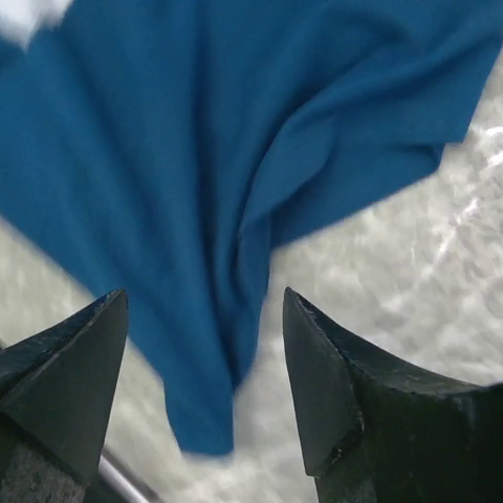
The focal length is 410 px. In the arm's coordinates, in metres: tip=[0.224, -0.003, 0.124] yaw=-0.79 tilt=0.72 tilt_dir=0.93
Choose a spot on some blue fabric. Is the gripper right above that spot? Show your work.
Blue fabric: at (163, 140)
Going straight down, the gripper lands at: (233, 252)
Gap right in the picture ≈ -0.042 m
Gap up in the picture ≈ 0.067 m
Picture right, in the arm's axes = (cos(yaw), sin(yaw)) = (cos(-0.79), sin(-0.79)) = (0.704, -0.710)
Picture up, in the arm's axes = (-sin(yaw), cos(yaw)) = (0.710, 0.704)
Move = gap right × picture right + gap up × picture up = -0.042 × (0.704, -0.710) + 0.067 × (0.710, 0.704) = (0.018, 0.077) m
New position = tip + move = (0.224, -0.003) + (0.018, 0.077) = (0.242, 0.074) m
Length of the move = √(0.018² + 0.077²) = 0.079 m
Lined up (within 0.02 m)? 0.079 ≥ 0.02, so no
